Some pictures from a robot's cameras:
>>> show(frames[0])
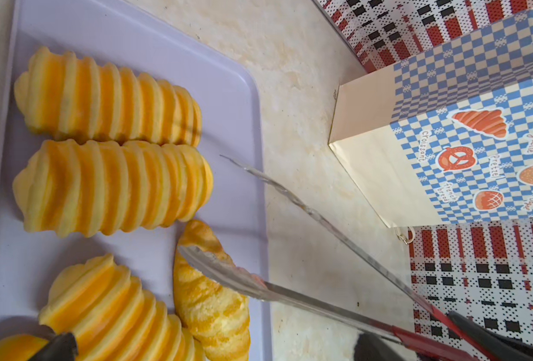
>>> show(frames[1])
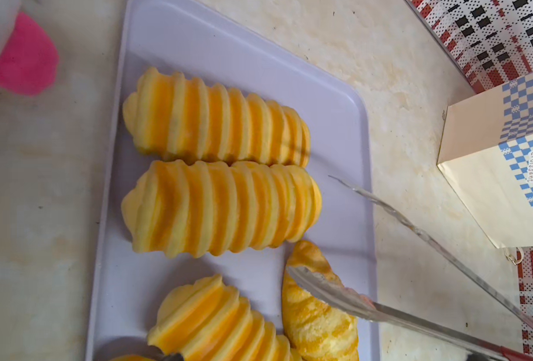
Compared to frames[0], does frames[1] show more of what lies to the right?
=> No.
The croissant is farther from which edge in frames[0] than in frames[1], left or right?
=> Right.
